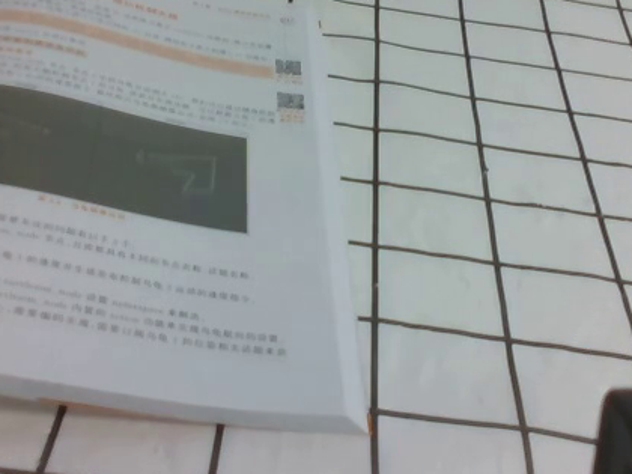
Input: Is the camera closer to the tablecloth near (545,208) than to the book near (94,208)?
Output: No
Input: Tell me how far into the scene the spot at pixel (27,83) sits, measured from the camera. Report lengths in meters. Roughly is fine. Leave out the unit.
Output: 0.38
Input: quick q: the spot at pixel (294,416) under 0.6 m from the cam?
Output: Yes
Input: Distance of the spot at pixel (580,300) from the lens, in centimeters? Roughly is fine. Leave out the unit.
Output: 35
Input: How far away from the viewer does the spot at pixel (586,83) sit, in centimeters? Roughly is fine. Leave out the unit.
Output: 48
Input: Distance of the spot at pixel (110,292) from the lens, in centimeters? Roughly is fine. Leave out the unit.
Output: 30
